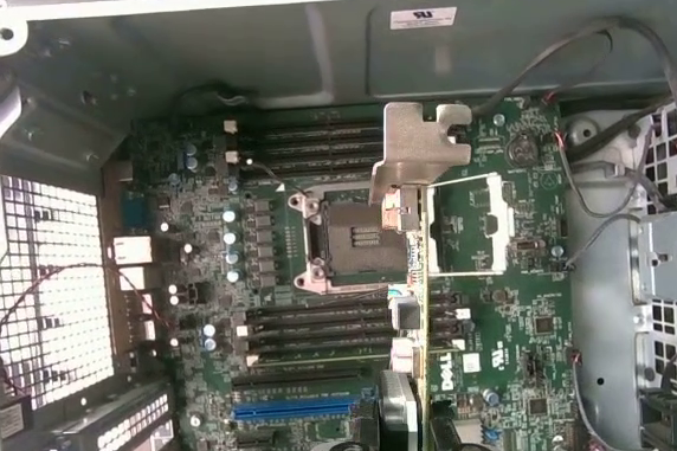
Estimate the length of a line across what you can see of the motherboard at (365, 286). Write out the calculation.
Real span ≈ 28.6 cm
Edges: (154, 299), (564, 275)
Span in pixels = √((564 − 154)² + (299 − 275)²) = 411 px
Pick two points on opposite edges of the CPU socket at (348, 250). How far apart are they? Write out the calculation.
Real span ≈ 7.6 cm
Edges: (344, 183), (352, 292)
Span in pixels = √((352 − 344)² + (292 − 183)²) = 109 px
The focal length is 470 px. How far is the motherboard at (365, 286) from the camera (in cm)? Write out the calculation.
Distance = focal length × real span / span in pixels = 470 × 28.6 / 411 = 32.7 cm
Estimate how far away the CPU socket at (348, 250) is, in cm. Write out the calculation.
Distance = focal length × real span / span in pixels = 470 × 7.6 / 109 = 32.8 cm
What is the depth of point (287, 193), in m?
0.323
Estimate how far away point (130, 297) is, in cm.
30.7
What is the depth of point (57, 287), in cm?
24.2
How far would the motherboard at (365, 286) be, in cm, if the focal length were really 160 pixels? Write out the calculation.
Distance = focal length × real span / span in pixels = 160 × 28.6 / 411 = 11.1 cm
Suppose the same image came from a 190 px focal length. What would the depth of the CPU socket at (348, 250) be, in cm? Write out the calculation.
Distance = focal length × real span / span in pixels = 190 × 7.6 / 109 = 13.2 cm
